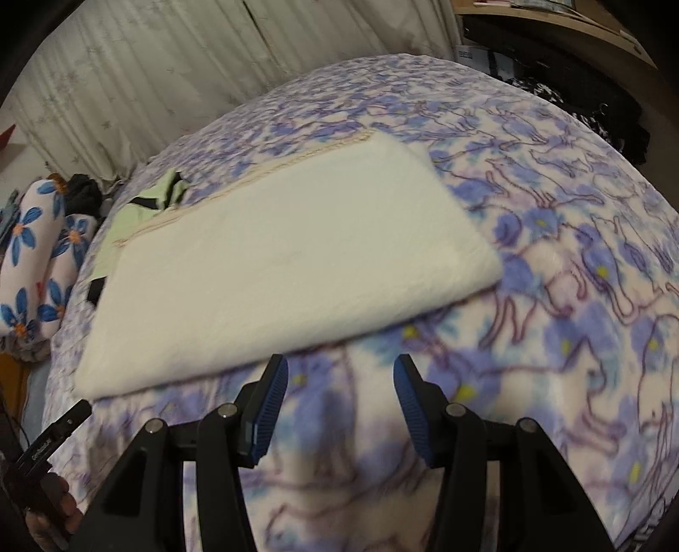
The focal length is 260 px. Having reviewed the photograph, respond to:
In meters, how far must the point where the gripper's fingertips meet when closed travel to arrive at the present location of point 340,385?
0.051

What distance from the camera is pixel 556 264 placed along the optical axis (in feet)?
0.498

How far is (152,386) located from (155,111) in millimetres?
1448

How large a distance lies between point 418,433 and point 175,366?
214mm

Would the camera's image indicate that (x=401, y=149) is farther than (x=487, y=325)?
Yes

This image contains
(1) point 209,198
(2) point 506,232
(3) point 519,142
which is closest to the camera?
(2) point 506,232

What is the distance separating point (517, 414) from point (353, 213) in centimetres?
21.3

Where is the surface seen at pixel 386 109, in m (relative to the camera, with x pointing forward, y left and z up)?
(0.403, -0.088, 0.350)

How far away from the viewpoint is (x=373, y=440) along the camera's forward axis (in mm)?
143

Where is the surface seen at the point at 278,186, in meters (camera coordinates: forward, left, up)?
(0.309, 0.080, 0.136)

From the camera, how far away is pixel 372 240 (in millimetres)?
211

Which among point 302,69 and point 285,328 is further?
point 302,69

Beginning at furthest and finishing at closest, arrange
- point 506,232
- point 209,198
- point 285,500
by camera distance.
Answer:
point 209,198 → point 506,232 → point 285,500

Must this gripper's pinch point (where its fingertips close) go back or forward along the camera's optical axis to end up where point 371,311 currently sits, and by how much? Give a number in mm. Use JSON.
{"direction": "forward", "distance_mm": 48}

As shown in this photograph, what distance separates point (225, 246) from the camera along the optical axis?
260mm

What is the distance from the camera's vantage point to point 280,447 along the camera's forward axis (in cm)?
15.4

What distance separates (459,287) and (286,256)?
0.144m

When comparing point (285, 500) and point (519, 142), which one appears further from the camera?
point (519, 142)

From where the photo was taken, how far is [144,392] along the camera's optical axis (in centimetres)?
21.9

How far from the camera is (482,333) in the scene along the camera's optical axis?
0.157 metres

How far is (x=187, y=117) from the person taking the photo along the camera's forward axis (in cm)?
95.9

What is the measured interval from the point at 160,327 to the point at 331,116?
1.583 ft

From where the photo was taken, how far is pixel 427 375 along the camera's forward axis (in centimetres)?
15.6

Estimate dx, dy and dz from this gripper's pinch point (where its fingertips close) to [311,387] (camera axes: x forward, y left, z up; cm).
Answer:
(4.7, 2.2, -3.1)

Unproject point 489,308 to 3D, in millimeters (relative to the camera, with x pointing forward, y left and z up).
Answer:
(166, -107, -11)

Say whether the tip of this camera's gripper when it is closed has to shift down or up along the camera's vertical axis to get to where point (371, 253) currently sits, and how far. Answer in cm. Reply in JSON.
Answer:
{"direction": "up", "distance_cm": 6.7}

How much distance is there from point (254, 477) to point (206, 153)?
73.7 cm
